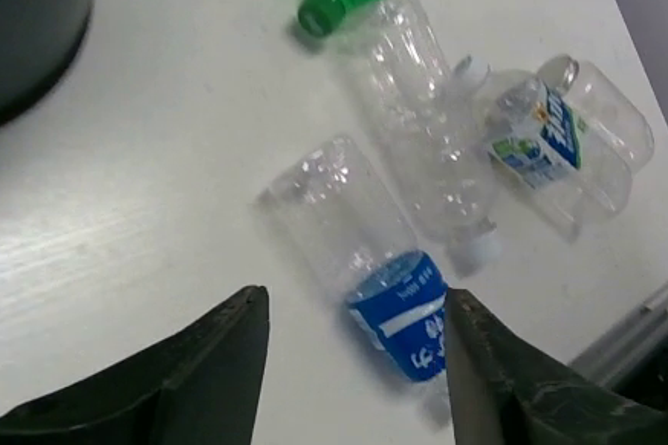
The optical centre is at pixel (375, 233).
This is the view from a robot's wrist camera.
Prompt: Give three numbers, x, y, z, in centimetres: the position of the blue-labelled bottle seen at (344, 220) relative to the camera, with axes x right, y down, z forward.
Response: [-2.2, -0.9, 43.5]

